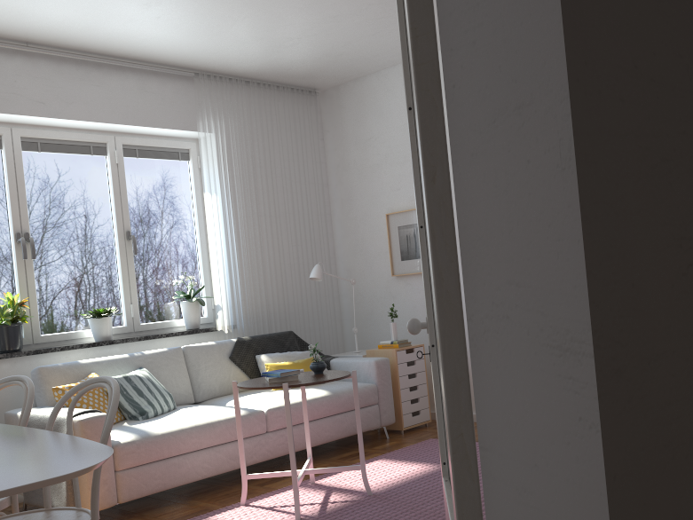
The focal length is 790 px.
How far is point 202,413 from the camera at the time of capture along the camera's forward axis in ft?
15.6

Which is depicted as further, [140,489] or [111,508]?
[111,508]

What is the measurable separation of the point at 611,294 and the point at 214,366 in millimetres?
5164

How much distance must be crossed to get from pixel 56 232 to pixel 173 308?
3.52 feet

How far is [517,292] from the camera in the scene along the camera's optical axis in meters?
0.56

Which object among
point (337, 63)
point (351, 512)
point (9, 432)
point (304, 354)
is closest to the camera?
point (9, 432)

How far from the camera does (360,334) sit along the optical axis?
6897 mm

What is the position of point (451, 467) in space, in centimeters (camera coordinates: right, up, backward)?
(8, -16, -59)

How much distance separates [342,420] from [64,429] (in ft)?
6.33

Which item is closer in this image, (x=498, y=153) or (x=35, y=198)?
(x=498, y=153)

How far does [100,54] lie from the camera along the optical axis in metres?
5.53

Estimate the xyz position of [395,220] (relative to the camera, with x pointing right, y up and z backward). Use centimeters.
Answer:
(40, 32, -651)

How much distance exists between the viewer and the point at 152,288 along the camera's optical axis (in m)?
5.99

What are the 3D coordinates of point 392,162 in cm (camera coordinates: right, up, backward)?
(38, 80, -657)

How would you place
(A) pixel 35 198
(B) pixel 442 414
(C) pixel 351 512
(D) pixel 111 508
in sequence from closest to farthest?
(B) pixel 442 414 < (C) pixel 351 512 < (D) pixel 111 508 < (A) pixel 35 198

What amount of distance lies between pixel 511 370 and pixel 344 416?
4.91 m

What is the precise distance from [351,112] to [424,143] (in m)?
6.38

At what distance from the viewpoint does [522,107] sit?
1.81 feet

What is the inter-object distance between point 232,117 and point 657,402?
233 inches

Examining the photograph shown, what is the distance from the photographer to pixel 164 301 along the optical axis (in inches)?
238

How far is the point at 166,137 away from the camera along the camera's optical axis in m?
6.19

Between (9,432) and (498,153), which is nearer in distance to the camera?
(498,153)

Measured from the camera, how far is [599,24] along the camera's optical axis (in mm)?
569
